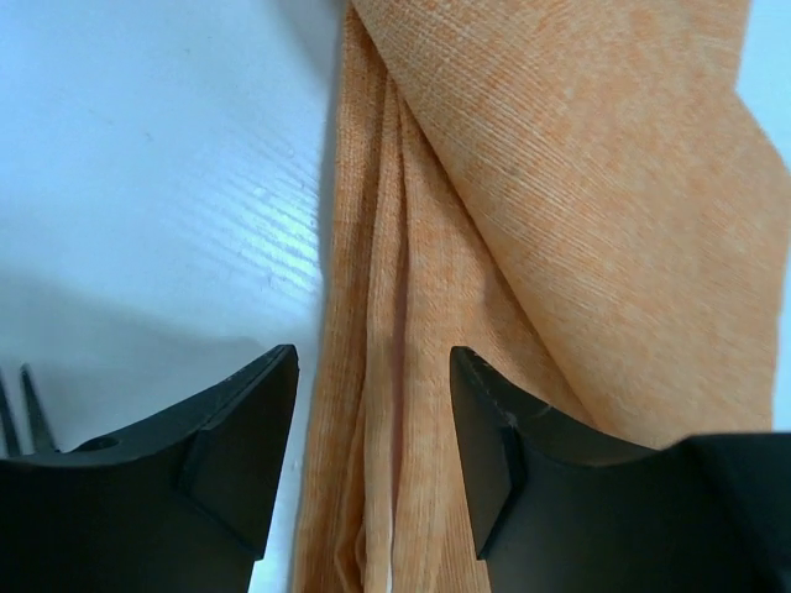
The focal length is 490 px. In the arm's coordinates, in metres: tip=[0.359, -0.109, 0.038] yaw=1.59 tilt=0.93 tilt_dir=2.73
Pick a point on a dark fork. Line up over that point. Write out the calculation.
Dark fork: pixel (42, 439)
Spot straight below the gripper: (351, 346)
Error right in the picture ≈ -0.091 m
Error up in the picture ≈ -0.020 m
Picture right, in the arm's axes = (cos(yaw), sin(yaw)) = (cos(1.59), sin(1.59)) = (-0.019, 1.000)
Picture up, in the arm's axes = (-sin(yaw), cos(yaw)) = (-1.000, -0.019)
Move = error right × picture right + error up × picture up = -0.091 × (-0.019, 1.000) + (-0.020) × (-1.000, -0.019) = (0.022, -0.091) m
Target = tip + move = (0.359, -0.109) + (0.022, -0.091) = (0.381, -0.200) m
Distance to move = √(0.022² + (-0.091)²) = 0.094 m
Lined up already (within 0.02 m)? 0.094 ≥ 0.02, so no
